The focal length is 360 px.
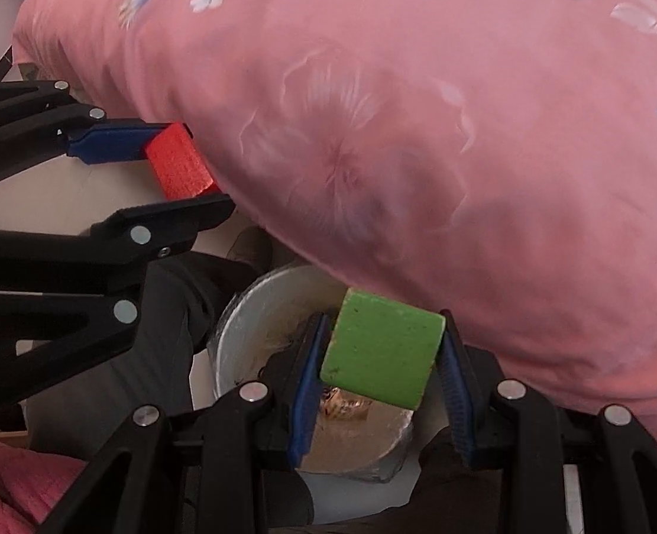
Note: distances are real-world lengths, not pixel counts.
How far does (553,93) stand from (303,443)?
213 millimetres

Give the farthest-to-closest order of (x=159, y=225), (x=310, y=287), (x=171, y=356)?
(x=310, y=287), (x=171, y=356), (x=159, y=225)

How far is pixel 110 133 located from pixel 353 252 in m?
0.19

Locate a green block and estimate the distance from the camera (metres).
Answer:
[381,351], 0.098 metres

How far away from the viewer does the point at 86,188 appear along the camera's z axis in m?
0.88

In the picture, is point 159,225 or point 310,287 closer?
point 159,225

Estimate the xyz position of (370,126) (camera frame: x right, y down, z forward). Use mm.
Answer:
(22, -78, 191)

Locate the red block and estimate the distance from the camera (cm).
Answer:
(181, 161), 13.2 cm

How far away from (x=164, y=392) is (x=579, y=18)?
0.49 metres

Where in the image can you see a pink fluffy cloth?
(0, 498)

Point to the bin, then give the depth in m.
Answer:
[243, 321], 0.443 m

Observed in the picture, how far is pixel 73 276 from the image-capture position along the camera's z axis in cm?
8.7

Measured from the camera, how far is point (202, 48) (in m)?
0.23

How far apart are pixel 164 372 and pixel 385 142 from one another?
0.30 metres

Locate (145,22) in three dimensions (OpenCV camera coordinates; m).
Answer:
(-0.179, -0.213, 0.245)

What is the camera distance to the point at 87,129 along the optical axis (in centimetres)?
11.4

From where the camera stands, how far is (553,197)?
0.520ft

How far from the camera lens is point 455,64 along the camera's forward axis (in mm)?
176

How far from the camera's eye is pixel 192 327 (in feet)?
1.31

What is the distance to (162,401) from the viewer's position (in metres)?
0.32
